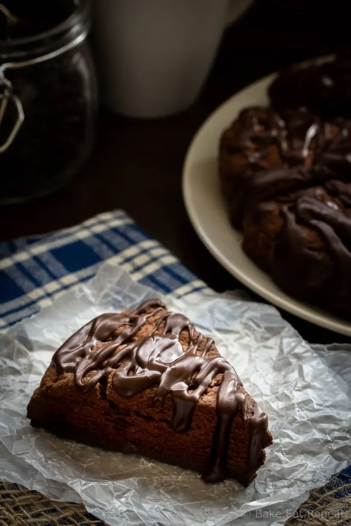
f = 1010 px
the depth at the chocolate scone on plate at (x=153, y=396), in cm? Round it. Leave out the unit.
42
